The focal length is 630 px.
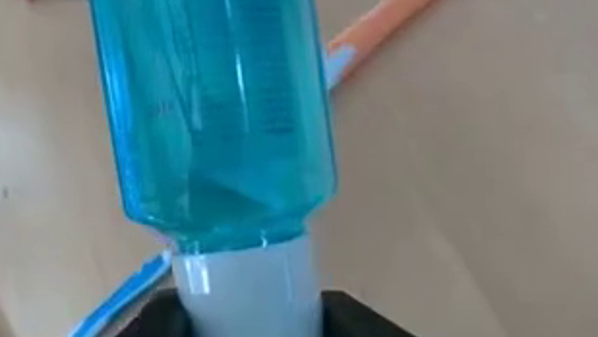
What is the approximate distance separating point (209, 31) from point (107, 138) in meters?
0.22

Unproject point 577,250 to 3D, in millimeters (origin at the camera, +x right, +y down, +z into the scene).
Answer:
(79, 24, 194)

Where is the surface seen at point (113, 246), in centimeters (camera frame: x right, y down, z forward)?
(-8.4, 3.5, 27.4)

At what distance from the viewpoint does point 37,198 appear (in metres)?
0.30

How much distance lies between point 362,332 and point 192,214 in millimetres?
29

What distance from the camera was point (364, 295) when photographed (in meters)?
0.22

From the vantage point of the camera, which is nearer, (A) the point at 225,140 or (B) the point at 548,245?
(A) the point at 225,140

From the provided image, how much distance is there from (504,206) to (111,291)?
0.541 feet

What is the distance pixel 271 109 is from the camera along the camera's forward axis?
9.0 cm

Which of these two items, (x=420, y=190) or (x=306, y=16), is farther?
(x=420, y=190)

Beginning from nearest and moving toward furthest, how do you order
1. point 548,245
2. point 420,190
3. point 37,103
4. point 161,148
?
point 161,148
point 548,245
point 420,190
point 37,103

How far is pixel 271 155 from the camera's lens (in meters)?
0.09

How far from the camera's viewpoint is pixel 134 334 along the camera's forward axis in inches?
3.22

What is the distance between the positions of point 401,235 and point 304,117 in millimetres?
133

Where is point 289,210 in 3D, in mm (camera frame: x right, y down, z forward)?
(-2, 6, 90)

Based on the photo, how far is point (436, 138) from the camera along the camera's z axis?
22.0 centimetres

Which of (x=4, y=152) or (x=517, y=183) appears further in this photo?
(x=4, y=152)

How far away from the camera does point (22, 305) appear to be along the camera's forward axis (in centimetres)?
29.3

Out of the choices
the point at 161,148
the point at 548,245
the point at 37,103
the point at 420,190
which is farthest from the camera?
the point at 37,103

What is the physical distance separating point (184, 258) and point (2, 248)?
26.1 centimetres

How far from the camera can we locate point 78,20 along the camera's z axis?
31.8 centimetres

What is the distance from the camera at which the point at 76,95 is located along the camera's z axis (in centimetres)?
30.7

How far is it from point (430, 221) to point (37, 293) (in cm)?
19.1
